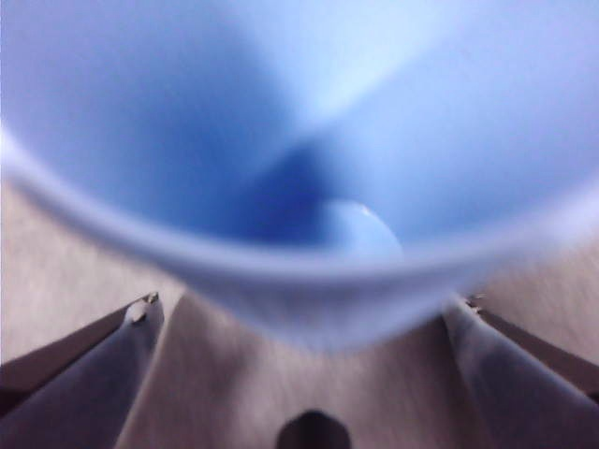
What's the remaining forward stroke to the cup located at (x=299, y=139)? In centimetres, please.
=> 0.9 centimetres
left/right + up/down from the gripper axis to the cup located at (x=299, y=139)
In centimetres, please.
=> left: 0.2 centimetres, up: 5.1 centimetres
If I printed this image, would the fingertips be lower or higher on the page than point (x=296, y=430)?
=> higher
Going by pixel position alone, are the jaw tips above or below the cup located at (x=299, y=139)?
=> below
